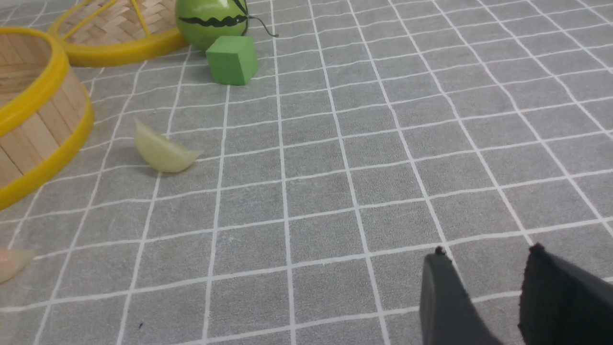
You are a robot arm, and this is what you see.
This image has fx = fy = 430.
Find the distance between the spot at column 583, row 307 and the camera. Approximately 3.3 inches.
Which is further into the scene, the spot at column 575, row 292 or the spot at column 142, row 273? The spot at column 142, row 273.
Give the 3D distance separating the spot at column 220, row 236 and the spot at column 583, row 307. Approximately 9.7 inches.
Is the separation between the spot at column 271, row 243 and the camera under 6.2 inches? No.
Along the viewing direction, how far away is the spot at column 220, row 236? Approximately 11.9 inches.
